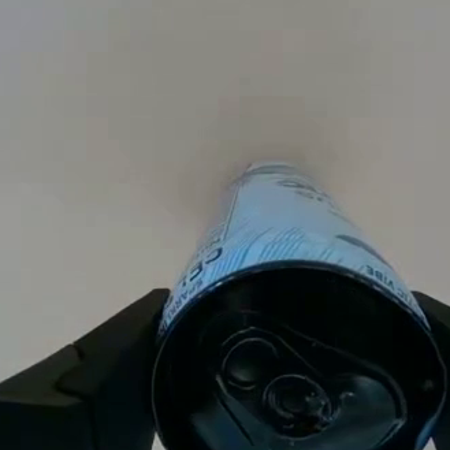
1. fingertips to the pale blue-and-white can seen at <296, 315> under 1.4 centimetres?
No
